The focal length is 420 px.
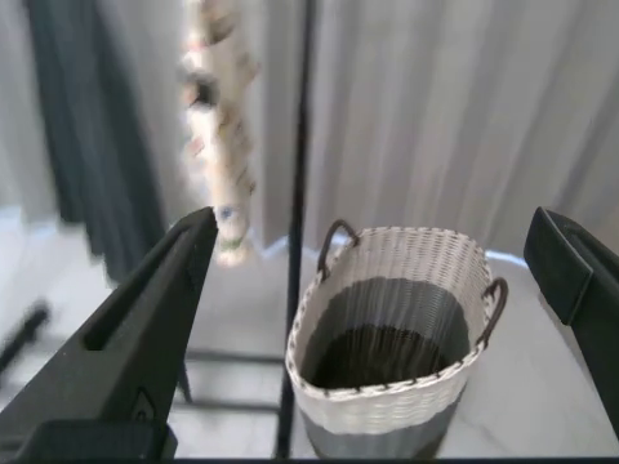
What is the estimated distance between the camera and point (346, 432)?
660mm

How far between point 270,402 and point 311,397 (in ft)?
1.671

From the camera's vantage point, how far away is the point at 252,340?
3.949ft

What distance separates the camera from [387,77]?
123.8 centimetres

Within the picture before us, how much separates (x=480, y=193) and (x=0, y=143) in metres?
1.649

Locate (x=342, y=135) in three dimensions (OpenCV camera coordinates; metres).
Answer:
(0.112, -0.314, 1.352)

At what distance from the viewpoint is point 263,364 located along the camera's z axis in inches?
44.91

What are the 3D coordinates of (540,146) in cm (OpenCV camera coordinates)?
(79.0, -29.3, 134.6)

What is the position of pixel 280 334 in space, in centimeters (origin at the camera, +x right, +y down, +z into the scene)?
(-8.2, 30.3, 123.7)

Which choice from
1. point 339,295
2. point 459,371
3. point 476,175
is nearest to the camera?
point 459,371

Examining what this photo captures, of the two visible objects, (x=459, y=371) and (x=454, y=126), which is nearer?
(x=459, y=371)

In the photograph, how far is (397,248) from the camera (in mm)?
976

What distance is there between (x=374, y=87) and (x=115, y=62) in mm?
919

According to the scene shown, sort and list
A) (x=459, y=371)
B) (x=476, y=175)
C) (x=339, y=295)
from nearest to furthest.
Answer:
(x=459, y=371) → (x=339, y=295) → (x=476, y=175)

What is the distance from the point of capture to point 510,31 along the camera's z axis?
3.830ft

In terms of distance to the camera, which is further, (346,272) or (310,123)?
(346,272)

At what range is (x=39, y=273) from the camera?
52.67 inches

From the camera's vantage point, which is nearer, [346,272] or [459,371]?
[459,371]

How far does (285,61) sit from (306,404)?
947 millimetres

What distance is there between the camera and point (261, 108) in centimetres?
125.8

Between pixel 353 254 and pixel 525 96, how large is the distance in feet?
2.725

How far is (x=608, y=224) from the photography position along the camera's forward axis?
3.858 ft

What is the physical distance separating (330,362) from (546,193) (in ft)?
3.303
